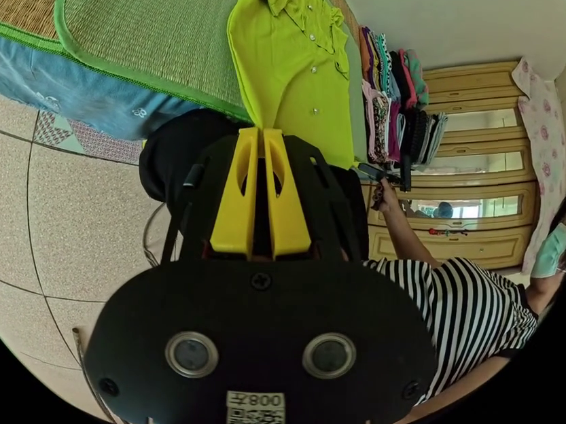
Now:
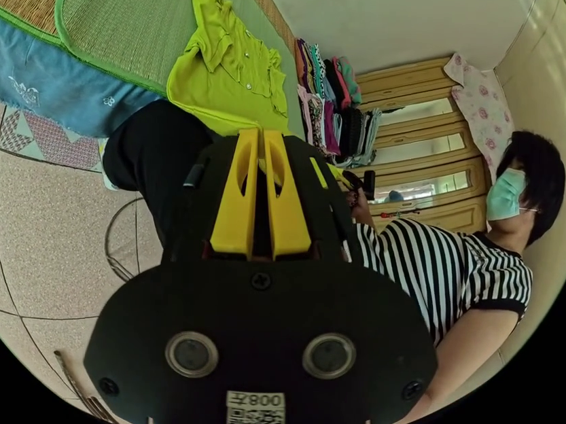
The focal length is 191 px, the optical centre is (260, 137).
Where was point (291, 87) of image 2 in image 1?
[355, 82]
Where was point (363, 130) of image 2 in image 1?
[427, 135]
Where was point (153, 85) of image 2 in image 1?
[193, 94]
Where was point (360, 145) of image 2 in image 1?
[422, 152]
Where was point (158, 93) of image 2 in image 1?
[201, 103]
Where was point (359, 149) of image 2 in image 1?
[421, 156]
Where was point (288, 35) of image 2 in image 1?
[352, 22]
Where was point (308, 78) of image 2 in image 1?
[373, 73]
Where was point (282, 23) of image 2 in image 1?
[346, 8]
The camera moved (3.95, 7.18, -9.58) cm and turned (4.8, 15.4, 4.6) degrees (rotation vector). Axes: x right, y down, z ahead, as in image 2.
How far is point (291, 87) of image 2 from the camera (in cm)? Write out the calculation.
Same point in image 1: (355, 82)
Lens distortion: too large to triangulate
Depth: about 123.2 cm
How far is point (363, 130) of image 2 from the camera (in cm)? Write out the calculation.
Same point in image 1: (427, 135)
Lens distortion: too large to triangulate
Depth: about 156.3 cm
